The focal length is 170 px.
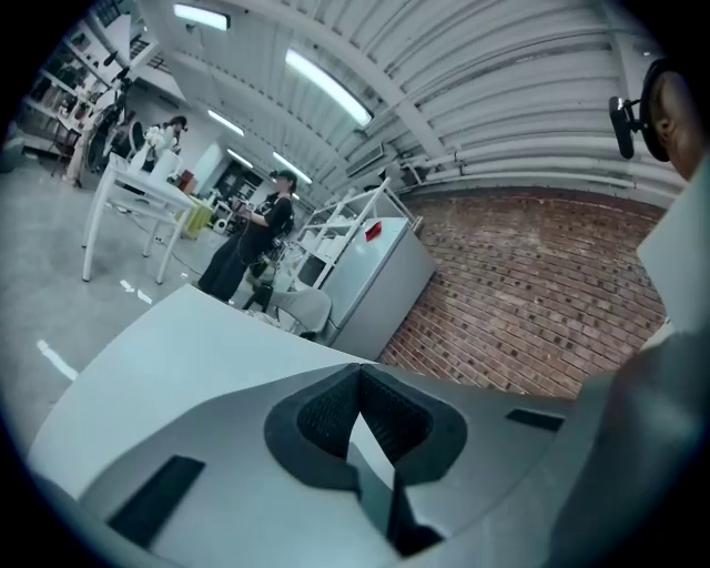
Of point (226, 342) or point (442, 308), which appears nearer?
point (226, 342)

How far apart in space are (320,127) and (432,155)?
2.15 meters

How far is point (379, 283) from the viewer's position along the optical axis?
3.642 feet

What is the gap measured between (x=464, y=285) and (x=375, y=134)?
240.5 centimetres

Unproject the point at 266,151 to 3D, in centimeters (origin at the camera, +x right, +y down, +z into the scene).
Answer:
(-255.0, -365.7, 368.9)

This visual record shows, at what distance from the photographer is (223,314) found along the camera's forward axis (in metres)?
0.36

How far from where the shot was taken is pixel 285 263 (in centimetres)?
292.0

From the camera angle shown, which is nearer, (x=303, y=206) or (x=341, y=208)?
(x=341, y=208)

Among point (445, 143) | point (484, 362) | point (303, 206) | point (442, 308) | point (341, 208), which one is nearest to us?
point (484, 362)

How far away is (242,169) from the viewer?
417.7 centimetres

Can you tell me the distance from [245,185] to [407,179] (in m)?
5.17

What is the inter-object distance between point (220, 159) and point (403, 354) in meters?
7.26

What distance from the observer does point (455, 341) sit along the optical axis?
1031mm

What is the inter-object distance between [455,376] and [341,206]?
7.737 feet

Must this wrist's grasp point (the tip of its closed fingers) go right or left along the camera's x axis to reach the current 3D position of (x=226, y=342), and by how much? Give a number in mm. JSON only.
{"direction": "left", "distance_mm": 288}

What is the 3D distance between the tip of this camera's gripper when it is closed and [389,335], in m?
1.32

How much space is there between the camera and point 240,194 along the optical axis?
14.532 feet

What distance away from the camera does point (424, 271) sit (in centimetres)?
129.3

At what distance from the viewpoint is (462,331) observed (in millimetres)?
1029

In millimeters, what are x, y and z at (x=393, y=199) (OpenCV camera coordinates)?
(372, -855, 1626)

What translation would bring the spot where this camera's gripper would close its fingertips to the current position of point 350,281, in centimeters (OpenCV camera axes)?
(-6.1, -5.3, 107.8)

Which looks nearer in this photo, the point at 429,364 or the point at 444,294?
the point at 429,364

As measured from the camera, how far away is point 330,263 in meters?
1.47

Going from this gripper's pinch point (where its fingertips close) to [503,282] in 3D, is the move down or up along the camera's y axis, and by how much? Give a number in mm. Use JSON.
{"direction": "up", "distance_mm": 45}

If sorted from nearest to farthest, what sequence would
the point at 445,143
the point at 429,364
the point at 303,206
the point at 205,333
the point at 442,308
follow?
1. the point at 205,333
2. the point at 429,364
3. the point at 442,308
4. the point at 445,143
5. the point at 303,206

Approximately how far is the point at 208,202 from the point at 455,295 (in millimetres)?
3683

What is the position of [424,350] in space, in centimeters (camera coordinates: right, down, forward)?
(50.3, 52.0, 116.4)
